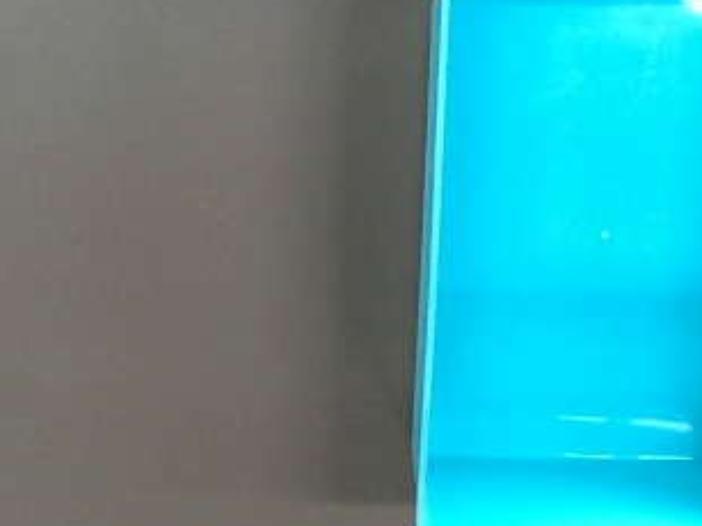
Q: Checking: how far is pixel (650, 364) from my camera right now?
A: Approx. 585 millimetres.
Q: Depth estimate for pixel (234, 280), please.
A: Approx. 562 millimetres.
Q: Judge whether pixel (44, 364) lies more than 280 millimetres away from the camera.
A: Yes.
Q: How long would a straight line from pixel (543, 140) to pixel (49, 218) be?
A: Approx. 310 millimetres.
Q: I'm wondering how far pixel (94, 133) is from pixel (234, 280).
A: Approx. 126 millimetres.
